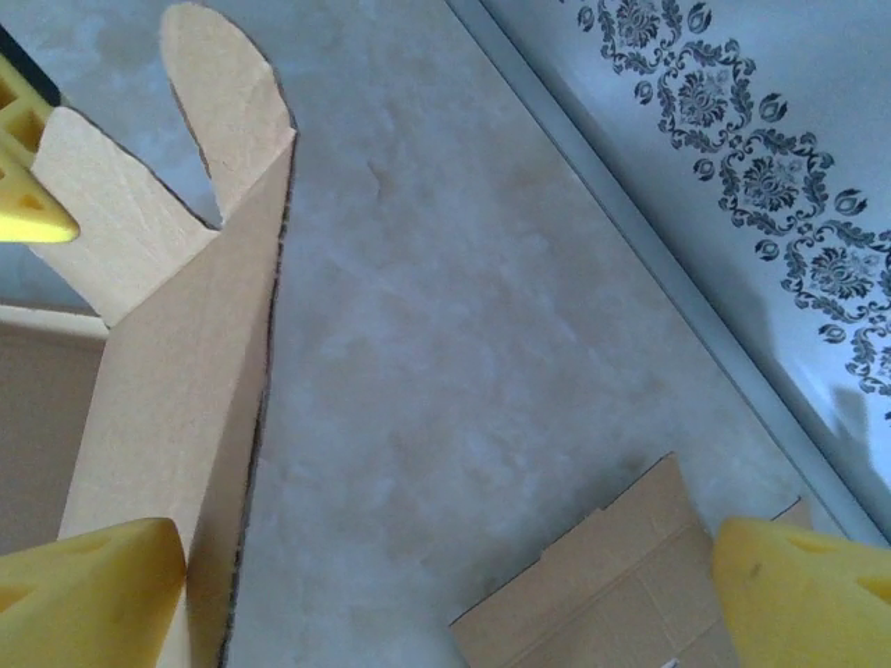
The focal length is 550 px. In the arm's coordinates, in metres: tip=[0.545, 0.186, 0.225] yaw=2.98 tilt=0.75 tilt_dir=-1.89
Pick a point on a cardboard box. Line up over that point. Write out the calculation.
Cardboard box: pixel (620, 592)
Where the gripper would land: (389, 516)
Offset right in the image ≈ 0.126 m
Offset up in the image ≈ -0.041 m
Image right, in the arm's axes = (cos(yaw), sin(yaw)) = (cos(2.98), sin(2.98)) = (-0.987, 0.161)
Image up, in the arm's axes = (-sin(yaw), cos(yaw)) = (-0.161, -0.987)
Move = offset right · image right + offset up · image up = 0.126 · (-0.987, 0.161) + (-0.041) · (-0.161, -0.987) = (-0.118, 0.061) m
New position = tip + move = (0.545, 0.186) + (-0.118, 0.061) = (0.427, 0.247) m
Distance to move = √((-0.118)² + 0.061²) = 0.133 m
Lined up already (within 0.02 m)? 0.133 ≥ 0.02, so no
